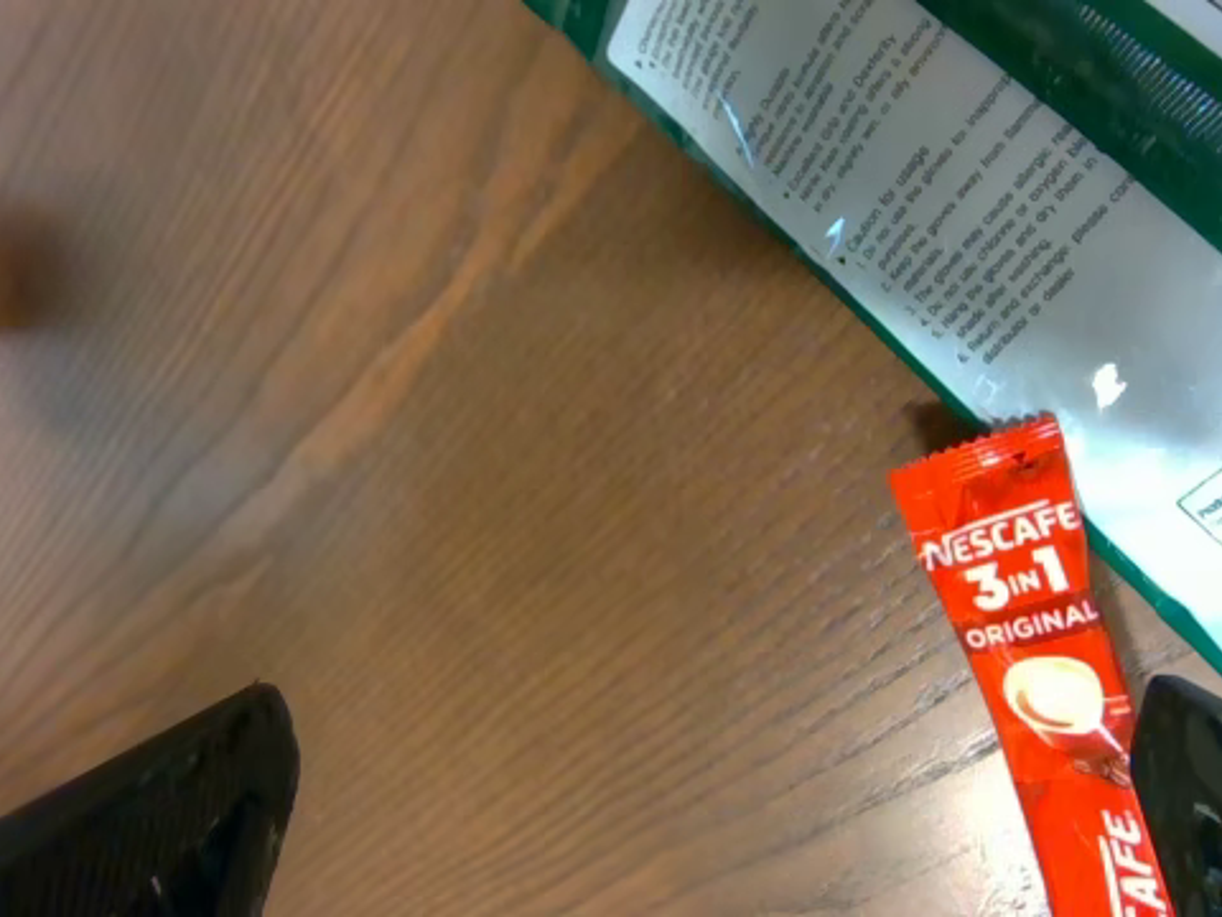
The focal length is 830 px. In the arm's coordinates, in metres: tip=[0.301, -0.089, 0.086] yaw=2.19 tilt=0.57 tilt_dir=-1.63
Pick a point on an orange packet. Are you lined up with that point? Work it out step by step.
Orange packet: pixel (989, 495)
Going straight down, the gripper lands at: (902, 579)
Offset right in the picture ≈ 0.020 m
Offset up in the picture ≈ 0.023 m
Picture right, in the arm's axes = (cos(yaw), sin(yaw)) = (cos(2.19), sin(2.19)) = (-0.580, 0.814)
Picture up, in the arm's axes = (-sin(yaw), cos(yaw)) = (-0.814, -0.580)
Move = offset right · picture right + offset up · picture up = 0.020 · (-0.580, 0.814) + 0.023 · (-0.814, -0.580) = (-0.030, 0.003) m
Goal = tip + move = (0.301, -0.089) + (-0.030, 0.003) = (0.271, -0.086) m
Distance to move = √((-0.030)² + 0.003²) = 0.030 m
Lined up (within 0.02 m)? 0.030 ≥ 0.02, so no
